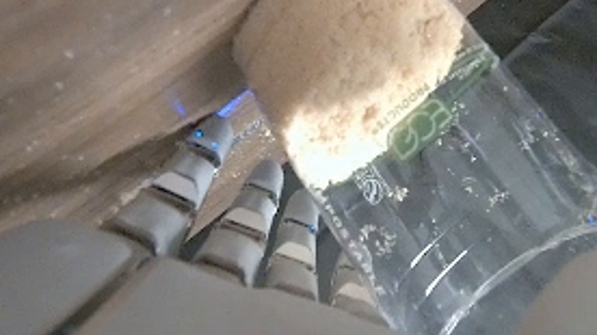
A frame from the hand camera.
Looking through the camera, pixel (427, 238) is about 128 millimetres away.
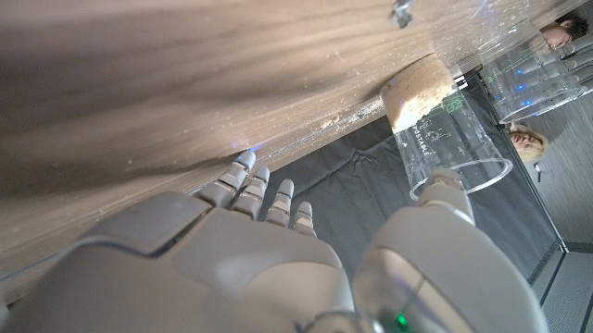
Looking through the camera, pixel (477, 94) is about 1020 millimetres away.
